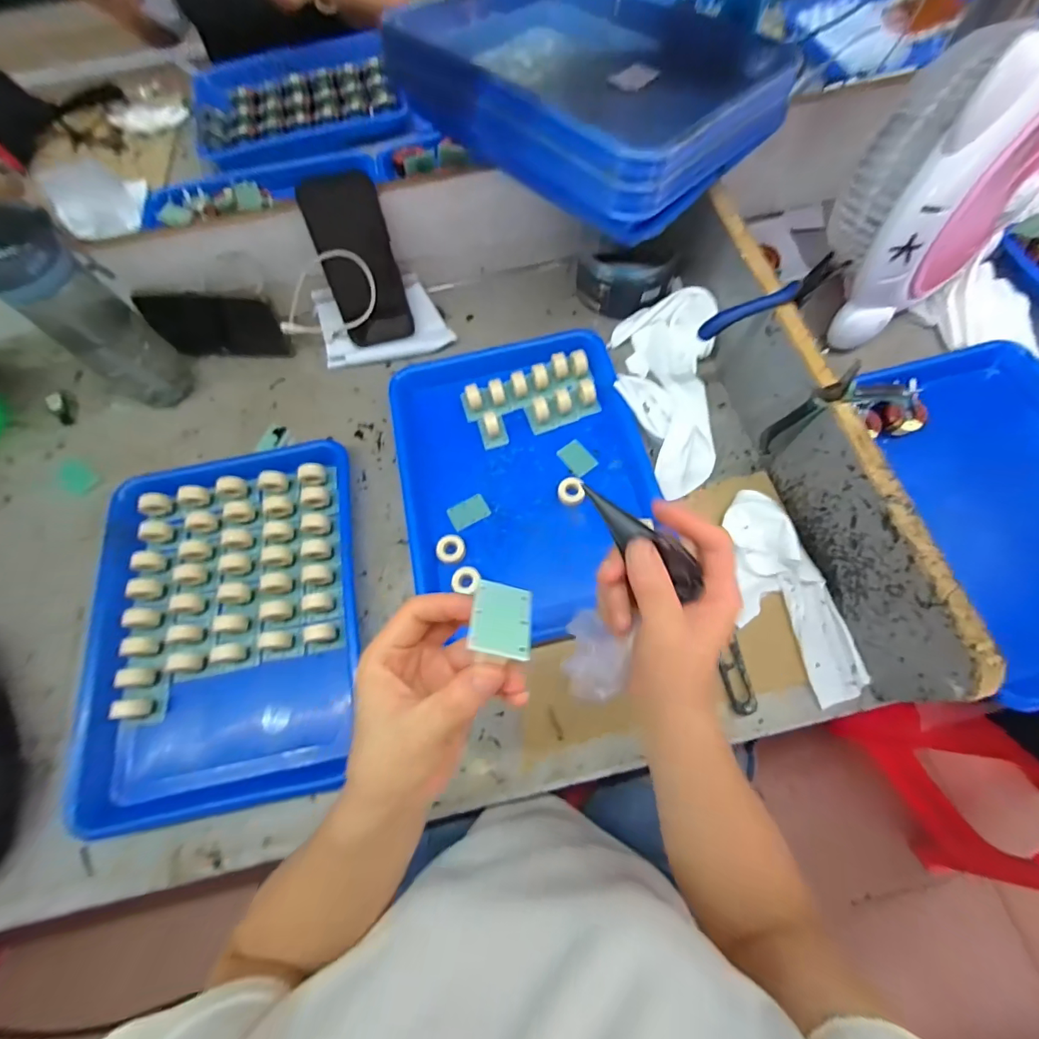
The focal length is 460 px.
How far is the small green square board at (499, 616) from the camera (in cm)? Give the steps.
Opposite edges: (498, 582), (498, 659)
Actual size ≈ 3.5 cm
Size in pixels = 659 - 582 = 77 px
Distance = focal length · actual size / size in pixels = 460 · 3.5 / 77 = 20.9 cm
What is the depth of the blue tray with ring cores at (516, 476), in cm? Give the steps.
Opposite edges: (539, 337), (539, 643)
Actual size ≈ 32.3 cm
Size in pixels = 643 - 337 = 306 px
Distance = focal length · actual size / size in pixels = 460 · 32.3 / 306 = 48.6 cm
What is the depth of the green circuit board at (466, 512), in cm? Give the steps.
Opposite edges: (450, 522), (487, 503)
Actual size ≈ 4.4 cm
Size in pixels = √((487 - 450)² + (522 - 503)²) = 42 px
Distance = focal length · actual size / size in pixels = 460 · 4.4 / 42 = 48.2 cm
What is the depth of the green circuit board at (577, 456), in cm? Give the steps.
Opposite edges: (566, 444), (589, 473)
Actual size ≈ 4.1 cm
Size in pixels = √((589 - 566)² + (473 - 444)²) = 37 px
Distance = focal length · actual size / size in pixels = 460 · 4.1 / 37 = 51.0 cm
